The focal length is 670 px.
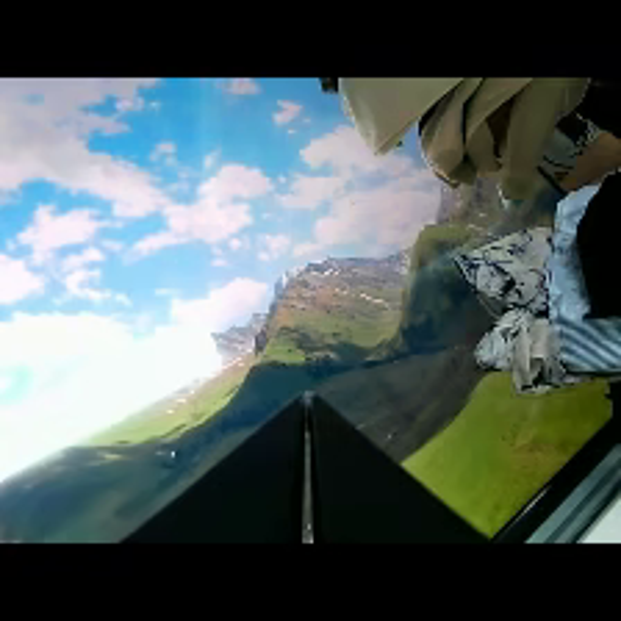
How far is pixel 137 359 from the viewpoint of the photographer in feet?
2.461

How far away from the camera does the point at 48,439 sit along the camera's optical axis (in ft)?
2.214

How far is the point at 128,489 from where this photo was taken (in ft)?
2.220

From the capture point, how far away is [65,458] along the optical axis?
0.671 m

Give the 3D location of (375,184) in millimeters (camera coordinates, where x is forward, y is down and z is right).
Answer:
(1026, -210, 131)

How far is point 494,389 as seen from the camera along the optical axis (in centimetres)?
87.7

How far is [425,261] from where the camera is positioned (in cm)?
97.0

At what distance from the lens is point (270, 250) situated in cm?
89.2

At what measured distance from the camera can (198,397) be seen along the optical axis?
2.461ft

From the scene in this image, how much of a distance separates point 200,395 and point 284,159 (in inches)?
16.22

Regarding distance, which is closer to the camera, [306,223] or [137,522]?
[137,522]

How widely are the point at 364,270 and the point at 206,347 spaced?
0.265 metres

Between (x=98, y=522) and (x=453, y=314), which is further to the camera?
(x=453, y=314)

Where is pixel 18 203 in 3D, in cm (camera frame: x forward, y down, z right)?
(80.1, -14.1, -32.8)

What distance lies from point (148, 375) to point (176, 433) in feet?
0.244

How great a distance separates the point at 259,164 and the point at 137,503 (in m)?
0.519

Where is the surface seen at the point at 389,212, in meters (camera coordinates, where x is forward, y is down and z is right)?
(1.003, -0.164, 0.149)

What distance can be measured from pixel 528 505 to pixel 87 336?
555mm

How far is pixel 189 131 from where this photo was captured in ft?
3.137

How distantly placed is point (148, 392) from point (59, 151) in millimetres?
354
